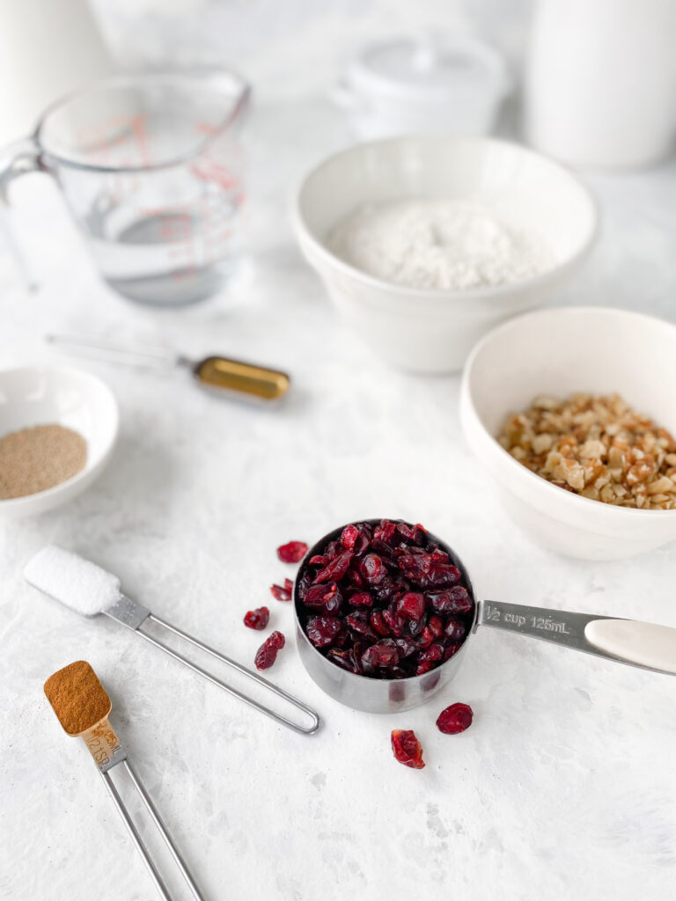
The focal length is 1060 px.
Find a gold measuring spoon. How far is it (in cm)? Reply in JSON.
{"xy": [200, 370], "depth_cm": 51.9}
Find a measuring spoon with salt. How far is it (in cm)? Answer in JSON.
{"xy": [115, 604], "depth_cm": 42.5}
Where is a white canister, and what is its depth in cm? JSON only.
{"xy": [424, 87], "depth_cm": 61.1}
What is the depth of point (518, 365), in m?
0.476
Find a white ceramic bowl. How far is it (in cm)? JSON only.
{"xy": [443, 176], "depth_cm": 54.9}
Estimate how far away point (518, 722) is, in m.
0.401
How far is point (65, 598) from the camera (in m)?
0.426
